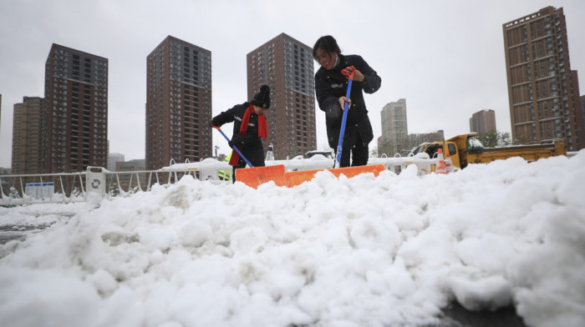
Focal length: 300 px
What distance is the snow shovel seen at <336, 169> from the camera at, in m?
2.32 m
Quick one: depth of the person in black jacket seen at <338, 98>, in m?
2.73 m
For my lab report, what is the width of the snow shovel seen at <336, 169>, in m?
0.42 m
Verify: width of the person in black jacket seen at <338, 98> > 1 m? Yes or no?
No
